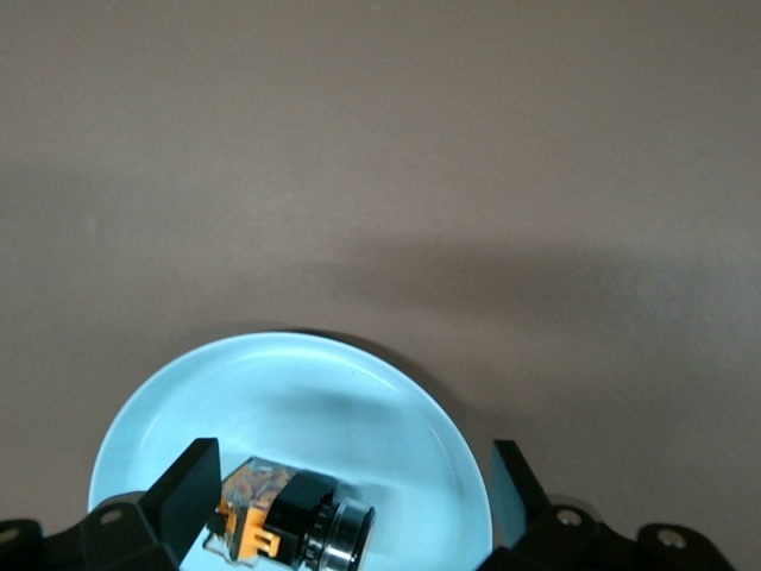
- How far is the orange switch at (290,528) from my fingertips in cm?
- approximately 5 cm
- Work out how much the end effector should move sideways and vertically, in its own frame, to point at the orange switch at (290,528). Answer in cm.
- left 3 cm, down 4 cm
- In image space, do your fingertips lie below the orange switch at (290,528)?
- no
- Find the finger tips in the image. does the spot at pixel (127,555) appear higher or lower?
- lower
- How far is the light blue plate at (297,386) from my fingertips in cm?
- approximately 6 cm
